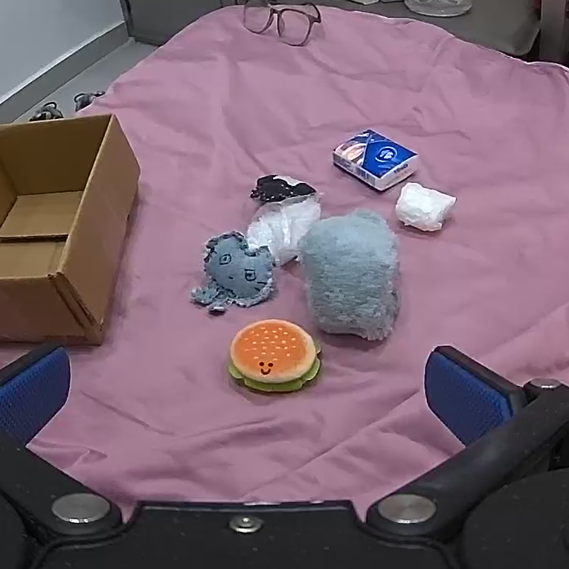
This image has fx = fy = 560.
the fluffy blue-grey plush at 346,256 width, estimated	6.4 cm
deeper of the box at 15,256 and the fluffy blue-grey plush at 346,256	the box
